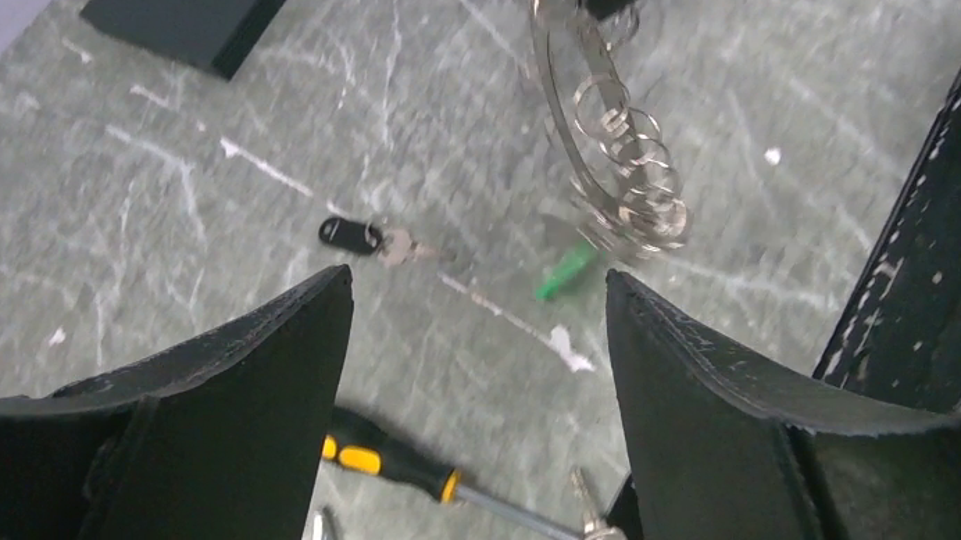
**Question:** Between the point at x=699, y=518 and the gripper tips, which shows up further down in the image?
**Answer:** the point at x=699, y=518

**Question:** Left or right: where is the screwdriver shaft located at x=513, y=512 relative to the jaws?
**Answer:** right

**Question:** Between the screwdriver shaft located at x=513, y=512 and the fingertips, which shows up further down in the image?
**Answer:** the screwdriver shaft located at x=513, y=512

